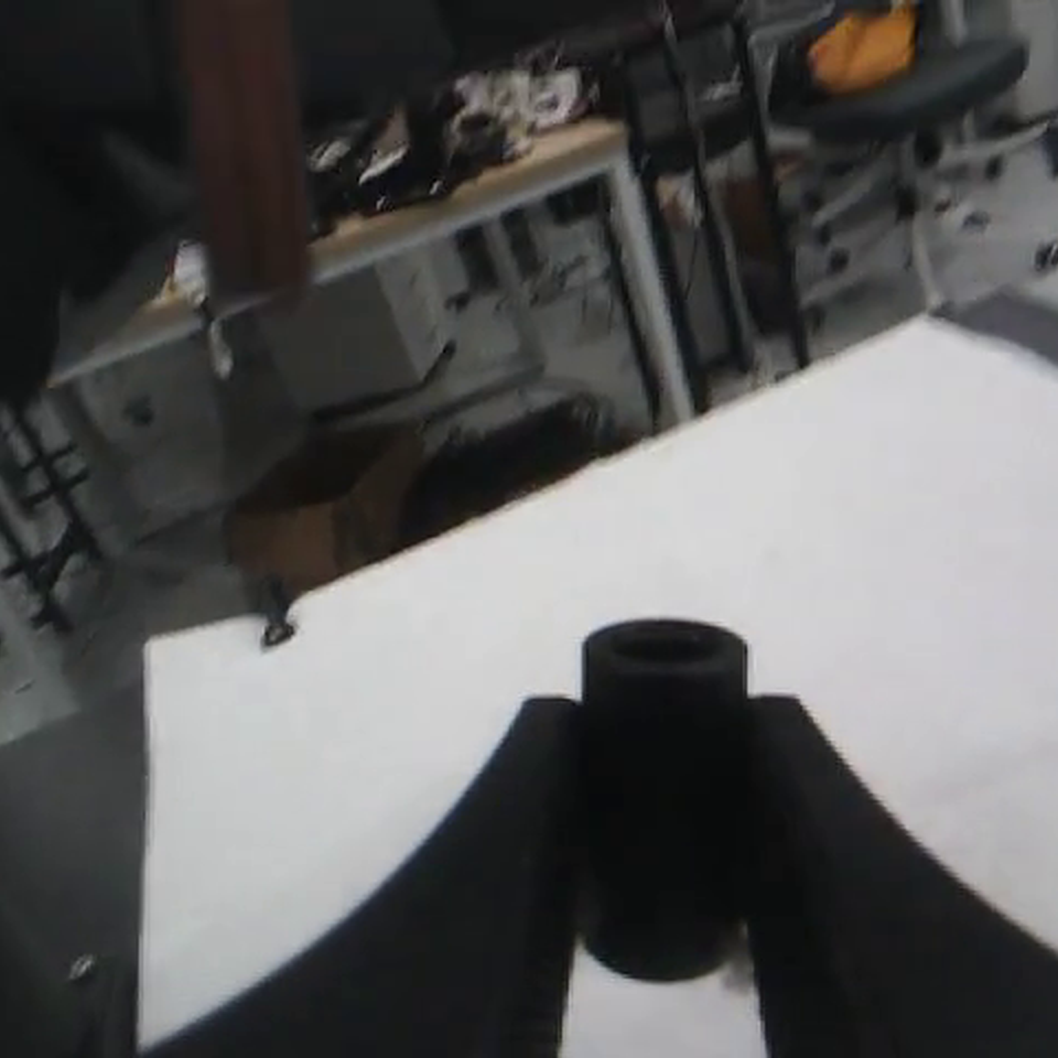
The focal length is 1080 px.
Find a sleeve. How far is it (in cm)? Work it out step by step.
Pixel: (660, 838)
Opposite edges: (664, 620), (668, 981)
Span in pixels = sqrt((668 - 664)^2 + (981 - 620)^2) = 361 px
Physical span: about 3.5 cm
Depth = focal length * physical span / span in pixels = 1080 * 3.5 / 361 = 10.5 cm
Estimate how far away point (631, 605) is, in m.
0.625
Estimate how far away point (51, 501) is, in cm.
289.6
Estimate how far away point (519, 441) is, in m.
2.183
